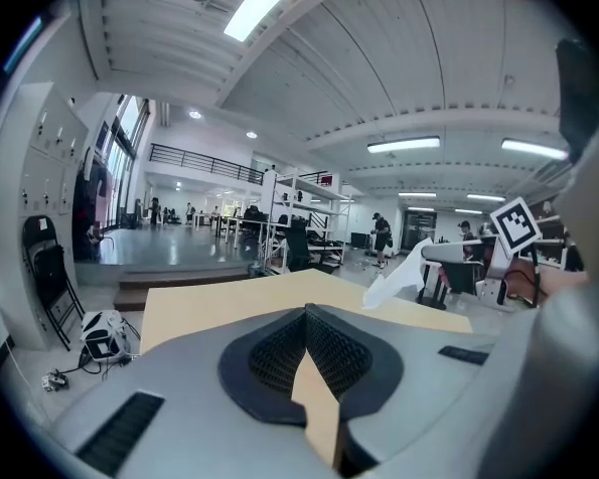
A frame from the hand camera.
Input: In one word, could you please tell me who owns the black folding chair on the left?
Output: Unknown
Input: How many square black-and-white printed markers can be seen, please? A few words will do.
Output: Just one marker.
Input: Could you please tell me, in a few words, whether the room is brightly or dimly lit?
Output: It is brightly lit.
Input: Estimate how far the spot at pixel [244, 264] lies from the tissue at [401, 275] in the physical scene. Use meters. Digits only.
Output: 2.49
